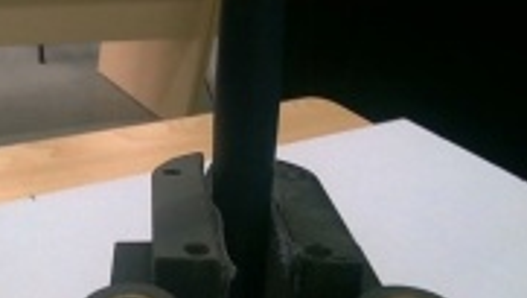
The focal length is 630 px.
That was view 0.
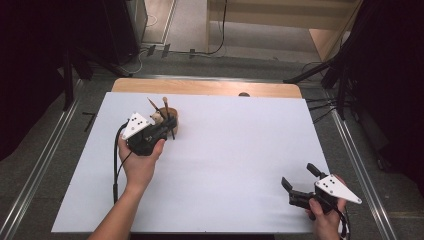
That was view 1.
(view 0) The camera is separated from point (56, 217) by 36.2 centimetres.
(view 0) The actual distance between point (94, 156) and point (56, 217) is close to 12.0 centimetres.
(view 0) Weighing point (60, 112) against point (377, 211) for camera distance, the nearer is point (377, 211).
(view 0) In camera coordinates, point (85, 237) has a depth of 35.2 centimetres.
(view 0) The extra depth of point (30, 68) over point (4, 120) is 41.2 centimetres.
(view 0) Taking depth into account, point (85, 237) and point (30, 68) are 212.6 centimetres apart.
